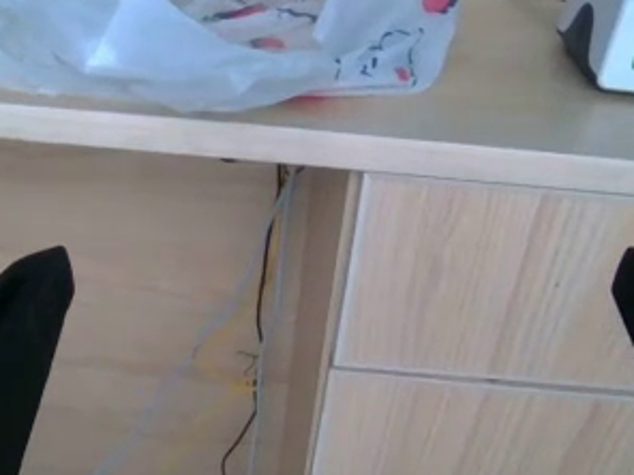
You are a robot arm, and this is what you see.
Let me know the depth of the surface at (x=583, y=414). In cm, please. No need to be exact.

roughly 45 cm

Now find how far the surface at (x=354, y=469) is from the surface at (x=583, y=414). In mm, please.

roughly 154 mm

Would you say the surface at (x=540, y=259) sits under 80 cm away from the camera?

yes

